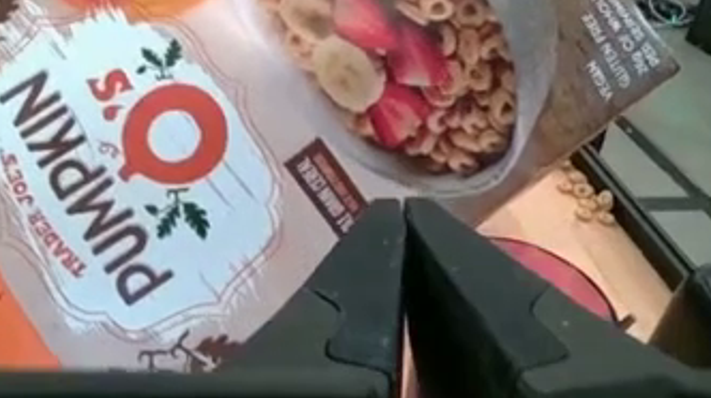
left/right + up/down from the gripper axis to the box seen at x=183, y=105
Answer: 69 mm left / 37 mm down
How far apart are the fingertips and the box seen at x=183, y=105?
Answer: 182 mm
